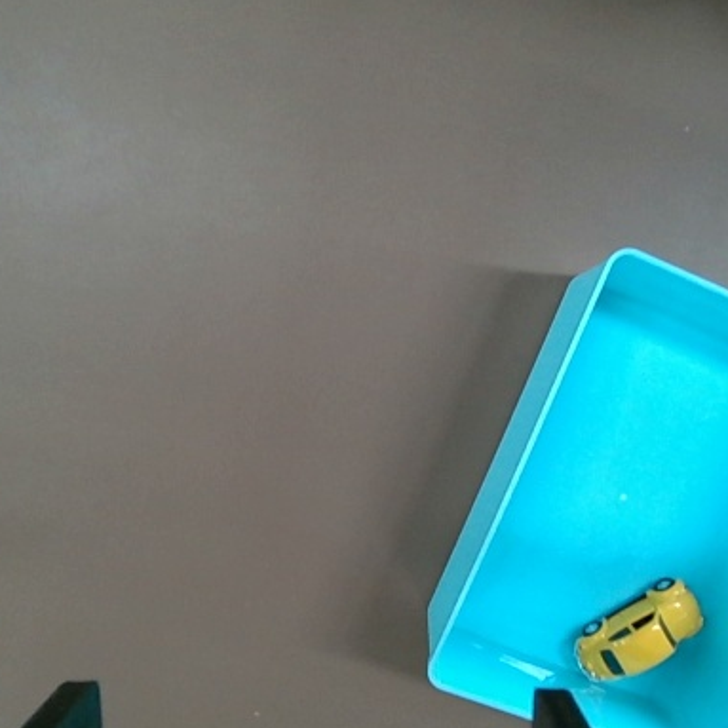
real distance the yellow beetle car near (630, 641) to the turquoise bin near (698, 438) ... 17 cm
the yellow beetle car near (630, 641) major axis length ... 11 cm
